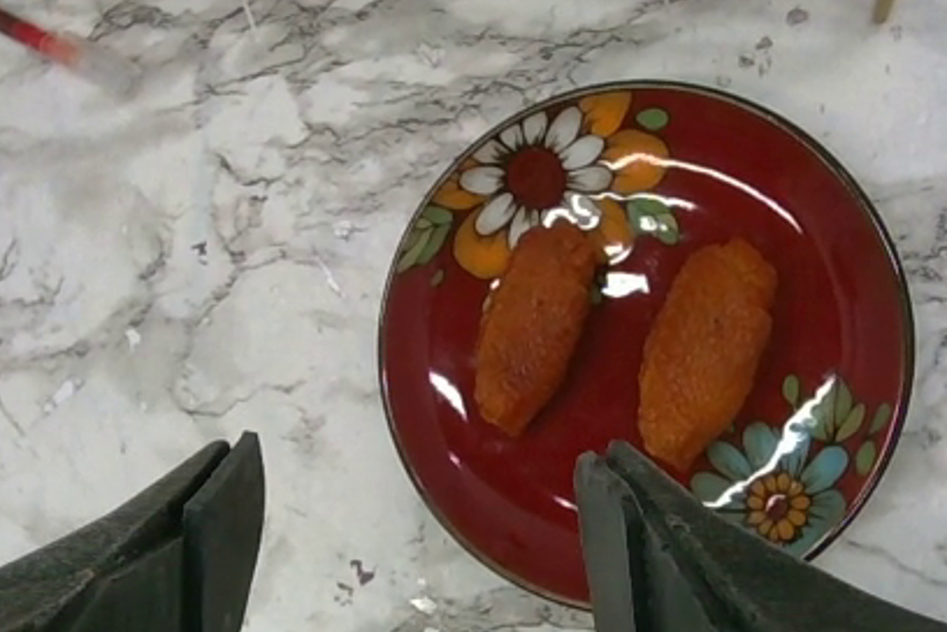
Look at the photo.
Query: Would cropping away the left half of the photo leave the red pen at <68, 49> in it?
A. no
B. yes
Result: A
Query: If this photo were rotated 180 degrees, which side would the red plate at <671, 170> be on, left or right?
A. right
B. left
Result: B
